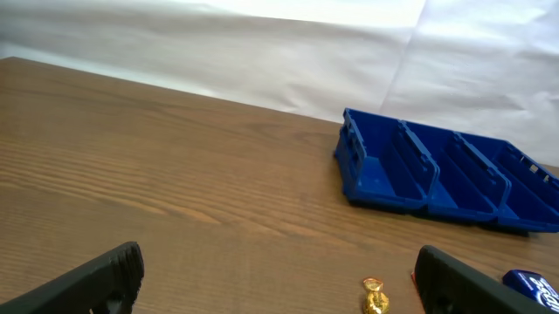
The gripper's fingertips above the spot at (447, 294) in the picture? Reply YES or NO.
YES.
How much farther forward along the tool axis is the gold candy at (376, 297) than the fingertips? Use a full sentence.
The forward offset of the gold candy at (376, 297) from the gripper's fingertips along the gripper's axis is 4.3 inches.
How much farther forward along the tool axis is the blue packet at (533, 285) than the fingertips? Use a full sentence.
The forward offset of the blue packet at (533, 285) from the gripper's fingertips along the gripper's axis is 5.9 inches.
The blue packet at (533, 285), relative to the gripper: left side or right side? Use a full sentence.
To bring the tool in line with the blue packet at (533, 285), nudge it right.
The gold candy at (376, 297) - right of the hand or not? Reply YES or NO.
YES.
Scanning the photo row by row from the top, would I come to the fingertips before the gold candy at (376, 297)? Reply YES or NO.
YES.
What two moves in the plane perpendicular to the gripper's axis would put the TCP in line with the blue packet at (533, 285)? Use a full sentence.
To center the blue packet at (533, 285) on the tool axis, the gripper moves 10.4 inches right and 7.0 inches down.
